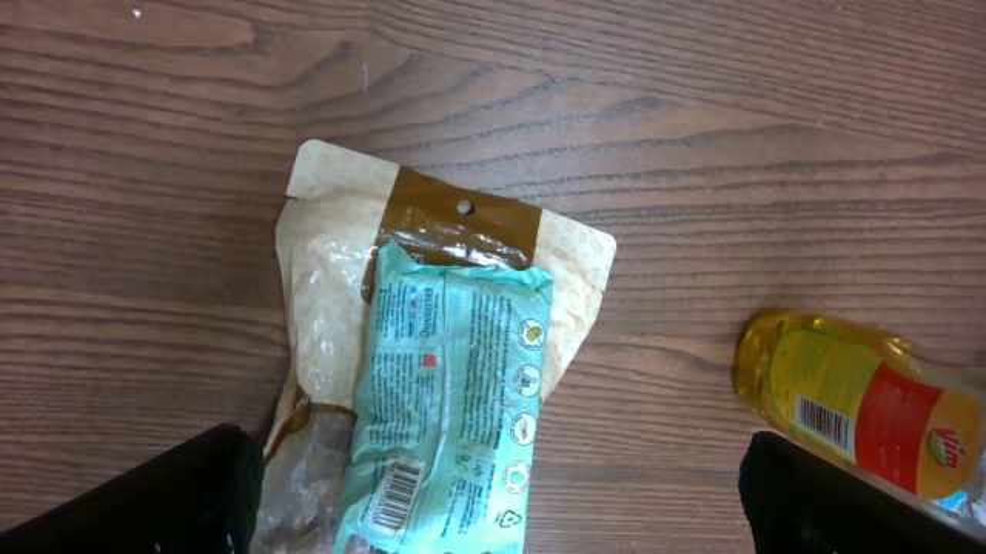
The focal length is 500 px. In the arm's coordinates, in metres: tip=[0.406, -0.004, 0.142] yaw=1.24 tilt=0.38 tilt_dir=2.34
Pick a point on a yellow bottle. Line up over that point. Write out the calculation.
Yellow bottle: at (834, 379)
Spot straight below the gripper: (444, 330)
Gap right in the image ≈ 0.172 m
Gap up in the image ≈ -0.026 m
Image right, in the arm's axes = (cos(yaw), sin(yaw)) = (cos(1.24), sin(1.24)) = (0.325, 0.946)
Image up, in the arm's axes = (-sin(yaw), cos(yaw)) = (-0.946, 0.325)
Move = gap right · image right + gap up · image up = 0.172 · (0.325, 0.946) + (-0.026) · (-0.946, 0.325) = (0.080, 0.154) m
Goal = tip + move = (0.406, -0.004) + (0.080, 0.154) = (0.486, 0.150) m
Length of the move = √(0.080² + 0.154²) = 0.174 m
Lined up before the move (within 0.02 m)? 0.174 ≥ 0.02, so no
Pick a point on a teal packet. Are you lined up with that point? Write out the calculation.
Teal packet: at (433, 499)
Spot straight below the gripper: (444, 330)
Gap right in the image ≈ -0.006 m
Gap up in the image ≈ -0.066 m
Image right, in the arm's axes = (cos(yaw), sin(yaw)) = (cos(1.24), sin(1.24)) = (0.325, 0.946)
Image up, in the arm's axes = (-sin(yaw), cos(yaw)) = (-0.946, 0.325)
Move = gap right · image right + gap up · image up = -0.006 · (0.325, 0.946) + (-0.066) · (-0.946, 0.325) = (0.060, -0.027) m
Goal = tip + move = (0.406, -0.004) + (0.060, -0.027) = (0.466, -0.031) m
Length of the move = √(0.060² + (-0.027)²) = 0.066 m
Lined up (within 0.02 m)? 0.066 ≥ 0.02, so no
